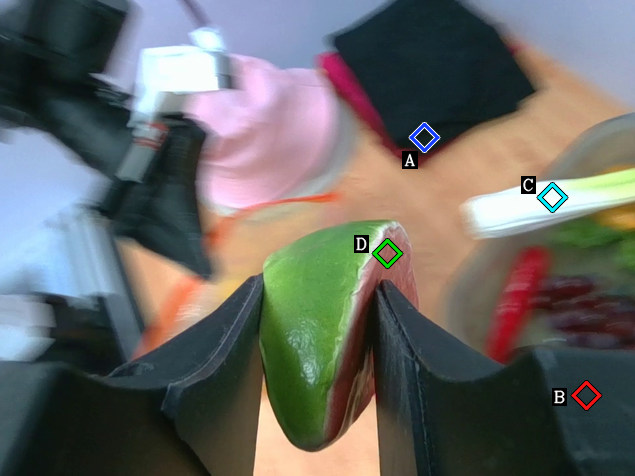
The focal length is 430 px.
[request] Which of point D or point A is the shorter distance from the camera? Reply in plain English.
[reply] Closer: point D
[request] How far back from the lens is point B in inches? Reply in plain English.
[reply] 1.3 inches or so.
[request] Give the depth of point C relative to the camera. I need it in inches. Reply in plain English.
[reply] Point C sits about 16.1 inches away.
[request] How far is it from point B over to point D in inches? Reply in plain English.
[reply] Looks like 4.2 inches.
